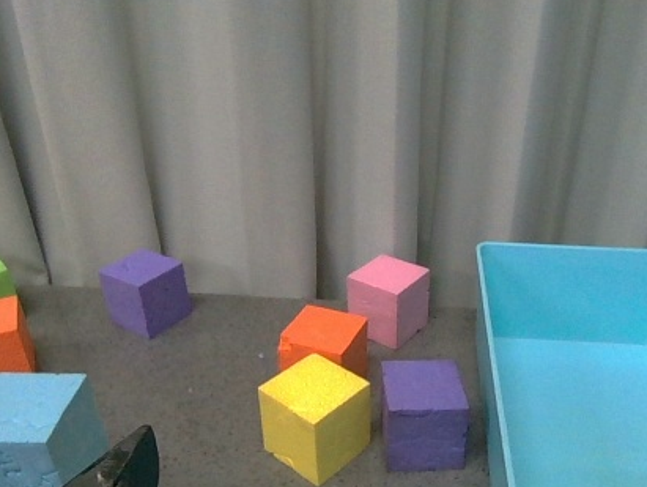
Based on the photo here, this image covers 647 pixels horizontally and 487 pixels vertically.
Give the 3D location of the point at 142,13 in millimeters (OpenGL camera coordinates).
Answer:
(-167, 212, -609)

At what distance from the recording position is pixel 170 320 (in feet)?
2.117

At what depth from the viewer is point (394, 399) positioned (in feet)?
1.422

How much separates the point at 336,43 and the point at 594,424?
0.408 m

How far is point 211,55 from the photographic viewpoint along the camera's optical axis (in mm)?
600

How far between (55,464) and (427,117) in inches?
17.55

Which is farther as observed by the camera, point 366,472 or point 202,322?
point 202,322

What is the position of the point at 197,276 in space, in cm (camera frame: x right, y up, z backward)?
(-14.2, -3.8, -71.5)

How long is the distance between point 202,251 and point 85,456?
0.343 meters

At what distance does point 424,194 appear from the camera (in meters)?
0.657

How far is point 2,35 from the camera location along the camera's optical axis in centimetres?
62.8

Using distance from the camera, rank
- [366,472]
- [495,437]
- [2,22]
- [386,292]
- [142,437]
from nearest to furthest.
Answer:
[142,437]
[495,437]
[366,472]
[386,292]
[2,22]

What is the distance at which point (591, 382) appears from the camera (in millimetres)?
540

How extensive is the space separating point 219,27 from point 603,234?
435 mm

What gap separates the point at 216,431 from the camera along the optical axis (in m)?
0.501

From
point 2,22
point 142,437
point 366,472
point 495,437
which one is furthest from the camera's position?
point 2,22

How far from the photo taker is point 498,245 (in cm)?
57.3

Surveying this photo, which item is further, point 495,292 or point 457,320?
point 457,320

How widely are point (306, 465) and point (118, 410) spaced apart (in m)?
0.183

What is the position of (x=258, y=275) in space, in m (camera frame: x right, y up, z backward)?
(-0.070, -0.035, -0.688)

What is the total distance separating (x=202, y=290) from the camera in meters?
0.721

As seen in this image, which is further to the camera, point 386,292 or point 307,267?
point 307,267

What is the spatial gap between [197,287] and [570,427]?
0.427 m
